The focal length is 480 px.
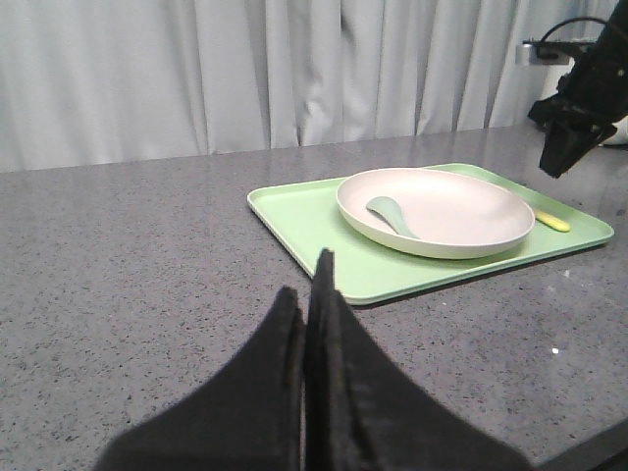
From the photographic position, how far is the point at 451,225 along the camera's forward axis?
0.562m

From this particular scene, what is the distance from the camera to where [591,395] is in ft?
1.098

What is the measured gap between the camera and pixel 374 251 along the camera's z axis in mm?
502

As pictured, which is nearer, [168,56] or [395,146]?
[168,56]

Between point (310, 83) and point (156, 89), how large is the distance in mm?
259

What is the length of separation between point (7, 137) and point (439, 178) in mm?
594

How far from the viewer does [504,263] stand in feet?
1.554

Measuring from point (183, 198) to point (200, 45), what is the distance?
0.249 meters

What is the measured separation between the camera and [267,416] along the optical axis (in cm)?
6.3

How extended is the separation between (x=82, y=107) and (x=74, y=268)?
0.326 metres

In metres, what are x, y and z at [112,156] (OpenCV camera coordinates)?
(-0.307, -0.087, 0.734)

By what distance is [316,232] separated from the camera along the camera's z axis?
53.9cm

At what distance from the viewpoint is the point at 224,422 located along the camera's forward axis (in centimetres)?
6.2

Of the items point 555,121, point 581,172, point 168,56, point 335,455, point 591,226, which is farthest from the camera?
point 581,172

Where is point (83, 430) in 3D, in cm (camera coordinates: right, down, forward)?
(-13.9, 13.1, 29.3)

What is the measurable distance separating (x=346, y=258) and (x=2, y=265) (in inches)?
12.89

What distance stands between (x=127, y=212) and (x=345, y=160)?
0.360 m

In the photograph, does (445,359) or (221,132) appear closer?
(445,359)

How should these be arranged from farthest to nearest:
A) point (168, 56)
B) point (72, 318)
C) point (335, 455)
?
1. point (168, 56)
2. point (72, 318)
3. point (335, 455)

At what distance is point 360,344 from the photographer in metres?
0.091

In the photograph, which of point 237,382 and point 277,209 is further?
point 277,209

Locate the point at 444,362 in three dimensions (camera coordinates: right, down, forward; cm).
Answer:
(9.6, 11.0, 35.8)

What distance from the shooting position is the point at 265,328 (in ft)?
0.318
